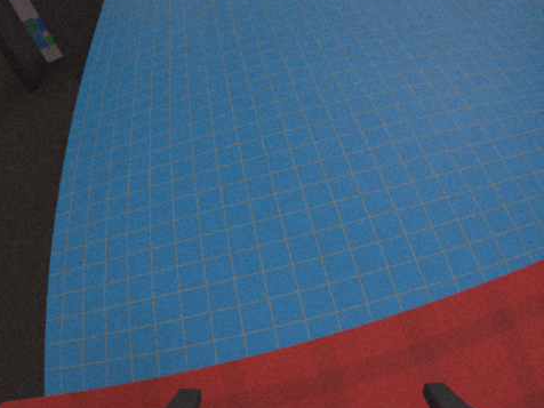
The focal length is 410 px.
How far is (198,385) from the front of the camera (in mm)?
214

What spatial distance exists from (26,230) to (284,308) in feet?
5.041

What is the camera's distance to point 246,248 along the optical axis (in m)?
0.259

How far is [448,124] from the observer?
287 millimetres

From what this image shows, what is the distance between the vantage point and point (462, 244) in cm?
23.4

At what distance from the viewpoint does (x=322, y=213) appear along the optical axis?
0.865 feet

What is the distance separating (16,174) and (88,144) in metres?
1.622

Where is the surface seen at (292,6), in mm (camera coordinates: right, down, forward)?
(21, -214, 414)

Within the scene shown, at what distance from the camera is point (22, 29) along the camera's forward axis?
187.1 cm

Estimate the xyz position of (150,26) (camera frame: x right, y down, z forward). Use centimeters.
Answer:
(-14.4, -21.0, 44.6)

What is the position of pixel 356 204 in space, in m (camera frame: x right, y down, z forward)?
(0.054, 0.000, 0.263)

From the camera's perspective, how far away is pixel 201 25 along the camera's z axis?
42.3 centimetres

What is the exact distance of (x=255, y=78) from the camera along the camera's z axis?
0.351 metres

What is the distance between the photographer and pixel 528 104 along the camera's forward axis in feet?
0.938
